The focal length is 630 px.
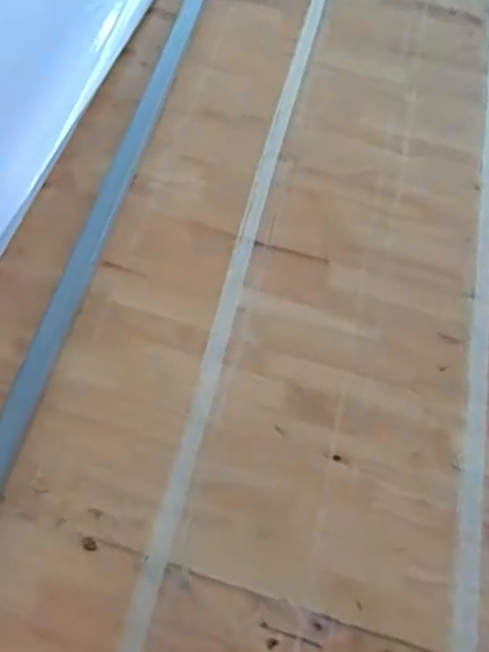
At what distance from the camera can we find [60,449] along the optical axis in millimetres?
693

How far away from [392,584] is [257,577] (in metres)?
0.14

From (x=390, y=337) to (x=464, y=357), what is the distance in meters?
0.09

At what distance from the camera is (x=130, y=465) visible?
702 mm

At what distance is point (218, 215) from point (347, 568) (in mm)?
477

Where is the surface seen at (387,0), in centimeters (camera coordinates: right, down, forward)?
(26.0, -60.7, 119.5)

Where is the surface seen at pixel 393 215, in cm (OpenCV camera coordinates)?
(21.0, -16.2, 94.0)

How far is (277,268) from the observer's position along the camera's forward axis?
86.9 centimetres

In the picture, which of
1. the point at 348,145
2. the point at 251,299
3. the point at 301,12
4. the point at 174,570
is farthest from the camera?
the point at 301,12

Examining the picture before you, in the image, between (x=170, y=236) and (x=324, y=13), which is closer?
(x=170, y=236)

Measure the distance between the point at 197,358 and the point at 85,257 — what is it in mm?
189

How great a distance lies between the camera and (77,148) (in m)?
0.90

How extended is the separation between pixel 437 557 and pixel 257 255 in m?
0.42

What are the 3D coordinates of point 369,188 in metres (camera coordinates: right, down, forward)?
(0.179, -0.204, 0.955)

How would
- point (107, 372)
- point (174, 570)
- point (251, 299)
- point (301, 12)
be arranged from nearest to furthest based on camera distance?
point (174, 570), point (107, 372), point (251, 299), point (301, 12)

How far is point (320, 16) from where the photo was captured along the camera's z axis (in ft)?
3.71

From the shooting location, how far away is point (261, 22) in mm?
1101

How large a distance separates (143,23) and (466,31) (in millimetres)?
595

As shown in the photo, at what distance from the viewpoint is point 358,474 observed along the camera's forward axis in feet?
2.46

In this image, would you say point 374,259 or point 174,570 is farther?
point 374,259

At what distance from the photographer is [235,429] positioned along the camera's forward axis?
746 mm

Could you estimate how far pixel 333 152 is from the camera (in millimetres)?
974

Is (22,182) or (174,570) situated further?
(22,182)
